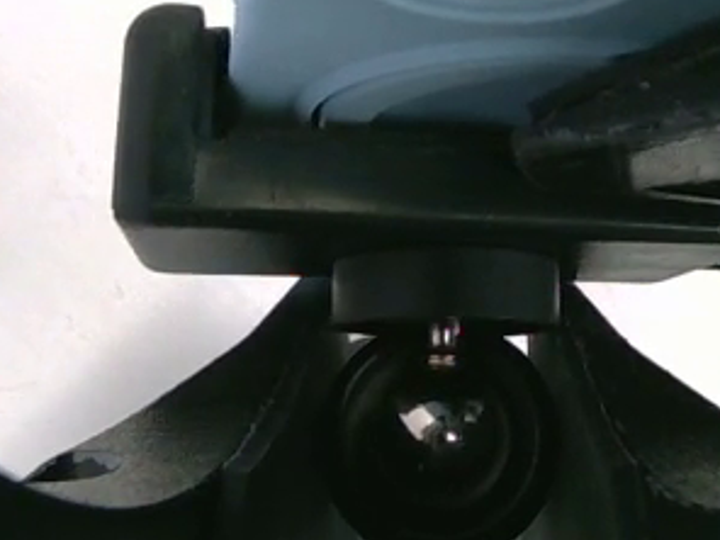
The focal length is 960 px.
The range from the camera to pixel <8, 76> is 11.4 inches.
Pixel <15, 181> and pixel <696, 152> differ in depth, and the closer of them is pixel <696, 152>.
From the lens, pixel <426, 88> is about 3.6 inches away.
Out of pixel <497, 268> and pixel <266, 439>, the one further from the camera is pixel <497, 268>.
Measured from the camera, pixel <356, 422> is 3.5 inches away.
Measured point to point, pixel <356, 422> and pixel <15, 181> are 8.7 inches apart.
